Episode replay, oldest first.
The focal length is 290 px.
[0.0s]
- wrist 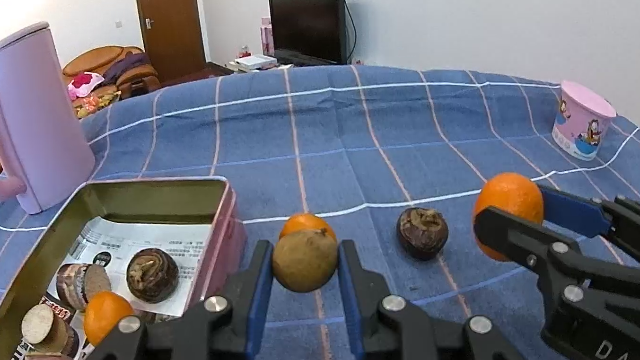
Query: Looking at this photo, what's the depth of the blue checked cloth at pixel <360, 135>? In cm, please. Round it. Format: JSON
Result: {"answer_cm": 32}
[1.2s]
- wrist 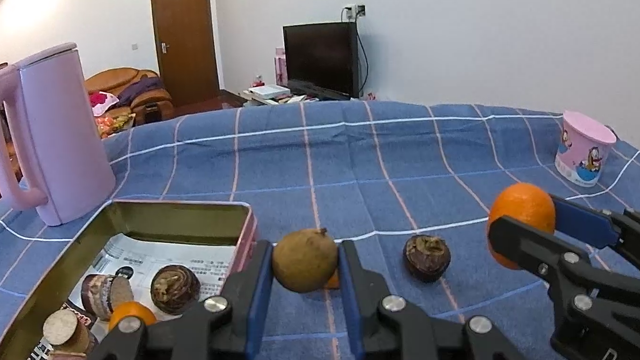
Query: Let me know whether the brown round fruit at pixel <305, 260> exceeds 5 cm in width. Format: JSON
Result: {"answer": false}
